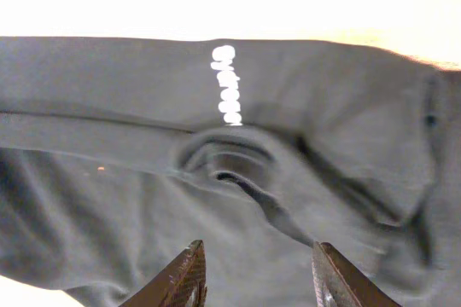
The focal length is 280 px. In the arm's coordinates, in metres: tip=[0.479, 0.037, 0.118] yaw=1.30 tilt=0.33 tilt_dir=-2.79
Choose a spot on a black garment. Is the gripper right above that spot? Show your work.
Black garment: at (348, 167)
Where the gripper would land: (297, 175)
Gap right in the image ≈ 0.038 m
Gap up in the image ≈ 0.006 m
Image right, in the arm's axes = (cos(yaw), sin(yaw)) = (cos(1.30), sin(1.30)) = (0.267, 0.964)
Image up, in the arm's axes = (-sin(yaw), cos(yaw)) = (-0.964, 0.267)
Move = gap right × image right + gap up × image up = 0.038 × (0.267, 0.964) + 0.006 × (-0.964, 0.267) = (0.004, 0.038) m
Target = tip + move = (0.479, 0.037) + (0.004, 0.038) = (0.483, 0.075) m
Length of the move = √(0.004² + 0.038²) = 0.038 m
Lined up (within 0.02 m)? 0.038 ≥ 0.02, so no
